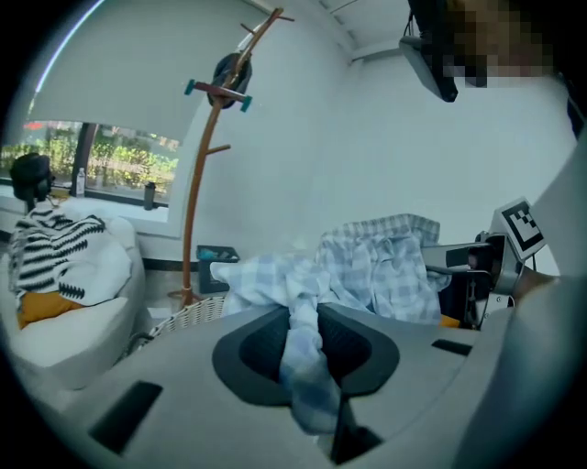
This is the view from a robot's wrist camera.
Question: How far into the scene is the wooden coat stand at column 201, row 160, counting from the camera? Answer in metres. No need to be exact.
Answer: Approximately 0.39 metres.

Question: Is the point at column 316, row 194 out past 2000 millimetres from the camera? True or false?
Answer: False

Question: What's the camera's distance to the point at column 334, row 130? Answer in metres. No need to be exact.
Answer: It's roughly 1.06 metres from the lens.

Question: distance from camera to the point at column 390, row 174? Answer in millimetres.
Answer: 741 millimetres.

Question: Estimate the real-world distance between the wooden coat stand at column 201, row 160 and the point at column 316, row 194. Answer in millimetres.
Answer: Estimated: 895 millimetres.

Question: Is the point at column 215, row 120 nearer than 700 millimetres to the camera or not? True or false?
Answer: True

